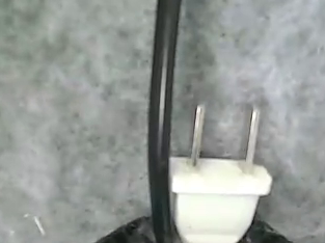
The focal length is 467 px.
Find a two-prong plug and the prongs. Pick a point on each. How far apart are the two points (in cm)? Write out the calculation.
Two-prong plug: at (215, 201), depth ≈ 10.3 cm
Prongs: at (252, 134), depth ≈ 11.0 cm
Difference across the image ≈ 1.8 cm
Depth difference = 11.0 - 10.3 = 0.7 cm
Straight-line distance = √(difference across the image² + depth difference²) = √(1.8² + 0.7²) = 1.9 cm
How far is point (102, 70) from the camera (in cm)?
10.3
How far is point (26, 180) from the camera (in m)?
0.112
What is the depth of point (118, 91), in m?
0.105
